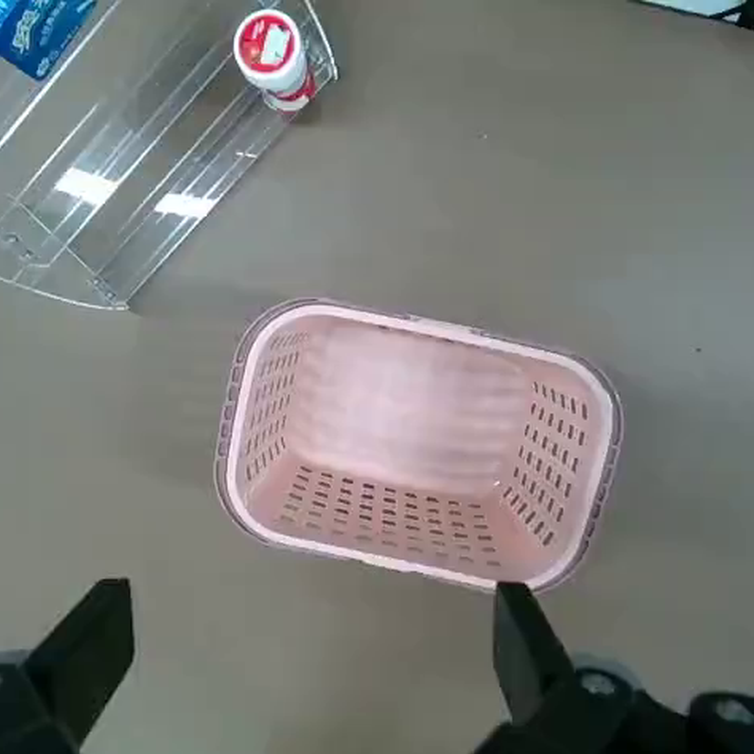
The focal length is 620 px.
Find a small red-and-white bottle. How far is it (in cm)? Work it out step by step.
Location: (266, 56)
Edges: (237, 65), (307, 56)
Apparent span = sqrt((307 - 237)**2 + (65 - 56)**2) = 71 px
Physical span ~ 5.6 cm
Depth = focal length * physical span / apparent span = 620 * 5.6 / 71 = 48.9 cm
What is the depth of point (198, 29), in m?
0.590
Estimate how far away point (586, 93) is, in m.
0.590
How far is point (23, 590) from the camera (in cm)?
69.7
